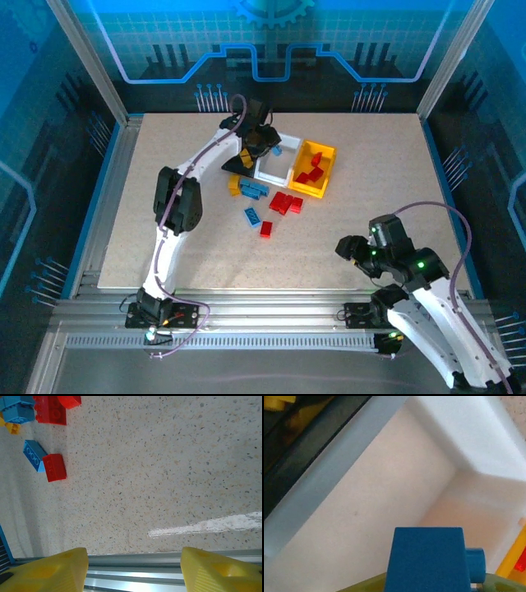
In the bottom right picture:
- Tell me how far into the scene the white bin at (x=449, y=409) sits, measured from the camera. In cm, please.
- around 16.7 cm
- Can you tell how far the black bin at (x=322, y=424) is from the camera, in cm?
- around 10.8 cm
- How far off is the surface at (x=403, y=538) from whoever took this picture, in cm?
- around 8.0 cm
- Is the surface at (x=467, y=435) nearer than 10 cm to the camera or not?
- no
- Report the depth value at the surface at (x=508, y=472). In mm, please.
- around 185 mm
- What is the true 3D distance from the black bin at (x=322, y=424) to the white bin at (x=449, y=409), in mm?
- around 87 mm
